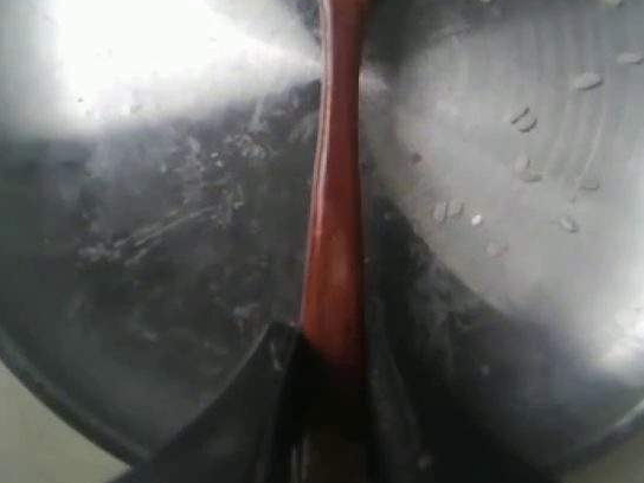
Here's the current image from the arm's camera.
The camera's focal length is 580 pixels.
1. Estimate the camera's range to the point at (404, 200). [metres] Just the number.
0.132
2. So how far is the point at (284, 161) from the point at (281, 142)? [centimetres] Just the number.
0.4
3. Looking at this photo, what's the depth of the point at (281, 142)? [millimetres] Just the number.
131
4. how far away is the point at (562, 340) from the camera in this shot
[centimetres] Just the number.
12.8
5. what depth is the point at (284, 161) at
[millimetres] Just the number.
131
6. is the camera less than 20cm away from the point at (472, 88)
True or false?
True
